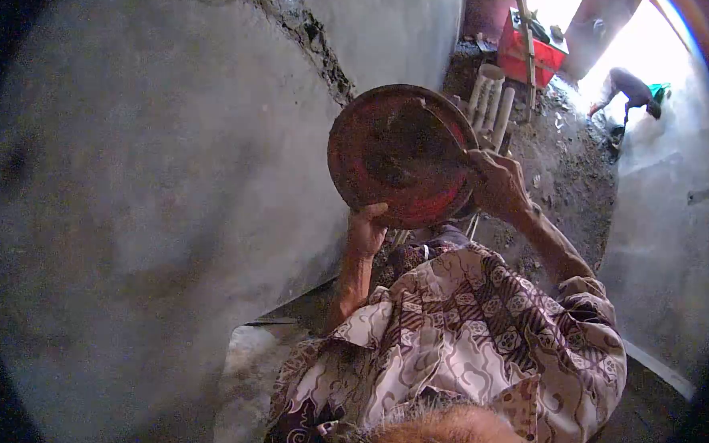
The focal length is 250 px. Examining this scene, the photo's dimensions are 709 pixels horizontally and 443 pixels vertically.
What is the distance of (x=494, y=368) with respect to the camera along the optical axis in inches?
6.68

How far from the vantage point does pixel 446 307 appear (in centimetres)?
29.4

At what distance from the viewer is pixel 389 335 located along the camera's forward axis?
27.0 cm

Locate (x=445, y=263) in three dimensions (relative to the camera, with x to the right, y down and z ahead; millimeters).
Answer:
(161, 74, 413)

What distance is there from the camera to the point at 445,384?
17.0 cm

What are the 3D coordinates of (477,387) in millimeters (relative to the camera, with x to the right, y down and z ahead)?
(104, 140, 155)

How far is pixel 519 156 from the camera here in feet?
7.683

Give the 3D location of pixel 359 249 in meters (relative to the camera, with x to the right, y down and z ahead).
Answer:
(0.009, 0.052, 0.464)

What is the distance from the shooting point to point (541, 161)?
2248mm

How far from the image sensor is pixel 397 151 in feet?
1.494

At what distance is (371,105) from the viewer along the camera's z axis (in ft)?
1.509

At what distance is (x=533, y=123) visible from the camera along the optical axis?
7.509ft

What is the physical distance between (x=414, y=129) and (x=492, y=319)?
36.8cm
